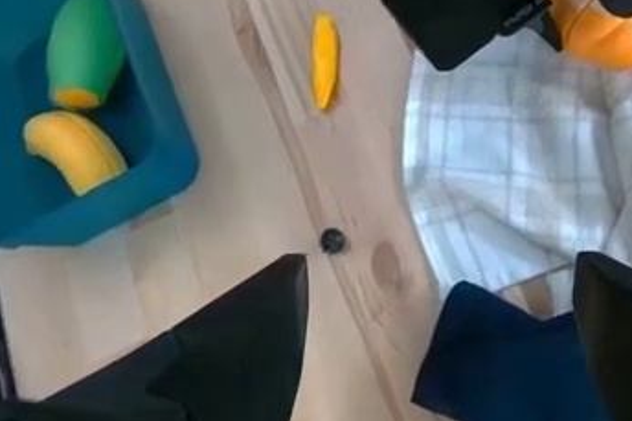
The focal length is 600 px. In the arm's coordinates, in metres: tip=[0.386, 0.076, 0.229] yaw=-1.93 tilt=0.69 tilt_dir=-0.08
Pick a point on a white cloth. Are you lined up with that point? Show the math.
White cloth: at (537, 186)
Spot straight below the gripper: (503, 328)
Offset right in the picture ≈ 0.022 m
Offset up in the picture ≈ 0.079 m
Picture right, in the arm's axes = (cos(yaw), sin(yaw)) = (cos(-1.93), sin(-1.93)) = (-0.352, -0.936)
Picture up, in the arm's axes = (-sin(yaw), cos(yaw)) = (0.936, -0.352)
Move = offset right · picture right + offset up · picture up = 0.022 · (-0.352, -0.936) + 0.079 · (0.936, -0.352) = (0.066, -0.048) m
Goal = tip + move = (0.386, 0.076) + (0.066, -0.048) = (0.452, 0.028) m
Distance to move = √(0.066² + (-0.048)²) = 0.082 m
Lined up (within 0.02 m)? 0.082 ≥ 0.02, so no
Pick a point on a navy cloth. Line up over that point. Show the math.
Navy cloth: at (504, 379)
Spot straight below the gripper: (503, 328)
Offset right in the picture ≈ 0.001 m
Offset up in the picture ≈ -0.024 m
Picture right, in the arm's axes = (cos(yaw), sin(yaw)) = (cos(-1.93), sin(-1.93)) = (-0.352, -0.936)
Picture up, in the arm's axes = (-sin(yaw), cos(yaw)) = (0.936, -0.352)
Move = offset right · picture right + offset up · picture up = 0.001 · (-0.352, -0.936) + (-0.024) · (0.936, -0.352) = (-0.023, 0.008) m
Goal = tip + move = (0.386, 0.076) + (-0.023, 0.008) = (0.363, 0.084) m
Distance to move = √((-0.023)² + 0.008²) = 0.024 m
Lined up already (within 0.02 m)? 0.024 ≥ 0.02, so no
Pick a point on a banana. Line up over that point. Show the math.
Banana: at (68, 140)
Spot straight below the gripper: (503, 328)
Offset right in the picture ≈ -0.263 m
Offset up in the picture ≈ 0.114 m
Picture right, in the arm's axes = (cos(yaw), sin(yaw)) = (cos(-1.93), sin(-1.93)) = (-0.352, -0.936)
Picture up, in the arm's axes = (-sin(yaw), cos(yaw)) = (0.936, -0.352)
Move = offset right · picture right + offset up · picture up = -0.263 · (-0.352, -0.936) + 0.114 · (0.936, -0.352) = (0.199, 0.206) m
Goal = tip + move = (0.386, 0.076) + (0.199, 0.206) = (0.585, 0.282) m
Distance to move = √(0.199² + 0.206²) = 0.286 m
Lined up already (within 0.02 m)? 0.286 ≥ 0.02, so no
